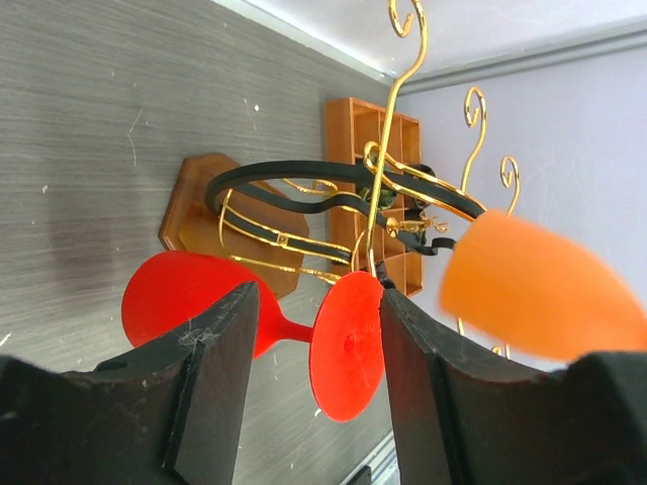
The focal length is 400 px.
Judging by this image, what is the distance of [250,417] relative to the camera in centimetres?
50.0

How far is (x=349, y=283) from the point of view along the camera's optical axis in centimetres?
19.1

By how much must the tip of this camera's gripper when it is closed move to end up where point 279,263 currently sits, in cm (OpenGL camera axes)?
(-5.6, -0.7, -37.0)

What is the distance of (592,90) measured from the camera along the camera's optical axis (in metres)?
0.659

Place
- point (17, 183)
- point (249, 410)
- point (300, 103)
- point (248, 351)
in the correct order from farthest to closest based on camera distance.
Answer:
point (300, 103)
point (249, 410)
point (17, 183)
point (248, 351)

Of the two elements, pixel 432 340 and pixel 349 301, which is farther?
pixel 349 301

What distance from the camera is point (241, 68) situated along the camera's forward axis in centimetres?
46.9

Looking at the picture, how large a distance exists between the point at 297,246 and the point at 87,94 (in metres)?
0.265

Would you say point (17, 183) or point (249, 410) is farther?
point (249, 410)

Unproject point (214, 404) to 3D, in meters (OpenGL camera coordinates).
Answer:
(-0.024, -0.036, -0.088)

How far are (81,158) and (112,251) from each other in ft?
0.275

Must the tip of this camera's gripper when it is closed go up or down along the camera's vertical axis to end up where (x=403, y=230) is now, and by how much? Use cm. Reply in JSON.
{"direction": "up", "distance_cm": 3.0}

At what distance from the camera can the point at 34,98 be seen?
30.4 cm

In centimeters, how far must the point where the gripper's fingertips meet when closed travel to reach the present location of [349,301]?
4.6

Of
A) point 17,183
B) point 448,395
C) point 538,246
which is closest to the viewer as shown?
point 448,395

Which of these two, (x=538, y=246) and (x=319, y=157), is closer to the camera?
(x=538, y=246)

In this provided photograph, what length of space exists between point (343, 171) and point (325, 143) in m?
0.365

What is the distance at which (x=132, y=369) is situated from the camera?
0.220 feet

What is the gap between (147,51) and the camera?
1.230 feet

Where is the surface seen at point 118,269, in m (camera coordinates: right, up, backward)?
(-0.188, -0.023, -0.360)

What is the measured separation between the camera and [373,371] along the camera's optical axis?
0.689 feet

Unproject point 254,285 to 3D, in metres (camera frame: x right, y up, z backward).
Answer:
(-0.024, -0.014, -0.138)

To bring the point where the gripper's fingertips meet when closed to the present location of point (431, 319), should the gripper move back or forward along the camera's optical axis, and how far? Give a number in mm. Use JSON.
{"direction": "back", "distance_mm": 46}

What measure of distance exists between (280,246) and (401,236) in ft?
0.536

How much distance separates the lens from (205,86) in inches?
16.94

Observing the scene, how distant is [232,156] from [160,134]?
92 mm

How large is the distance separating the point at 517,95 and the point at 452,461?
2.627 feet
